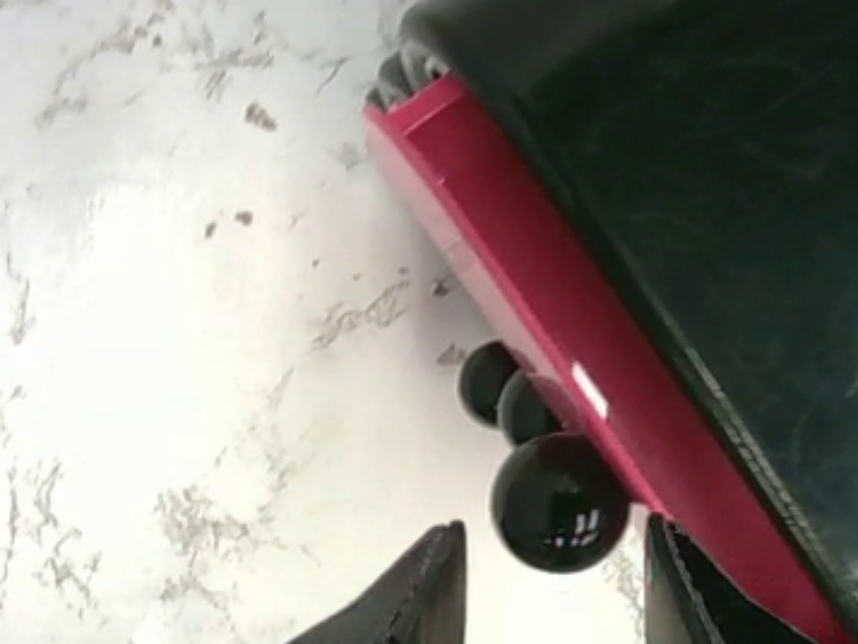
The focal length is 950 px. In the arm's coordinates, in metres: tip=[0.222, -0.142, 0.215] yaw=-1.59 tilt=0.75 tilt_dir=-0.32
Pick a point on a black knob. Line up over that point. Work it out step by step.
Black knob: pixel (556, 503)
Spot straight below the gripper: (407, 388)
Error right in the image ≈ 0.014 m
Error up in the image ≈ -0.006 m
Image right, in the arm's axes = (cos(yaw), sin(yaw)) = (cos(-1.59), sin(-1.59)) = (-0.019, -1.000)
Image up, in the arm's axes = (-sin(yaw), cos(yaw)) = (1.000, -0.019)
Move = error right * image right + error up * image up = 0.014 * (-0.019, -1.000) + (-0.006) * (1.000, -0.019) = (-0.006, -0.014) m
New position = tip + move = (0.222, -0.142) + (-0.006, -0.014) = (0.216, -0.156) m
Distance to move = sqrt((-0.006)^2 + (-0.014)^2) = 0.015 m
Lined up before moving (within 0.02 m)? 0.015 < 0.02, so yes
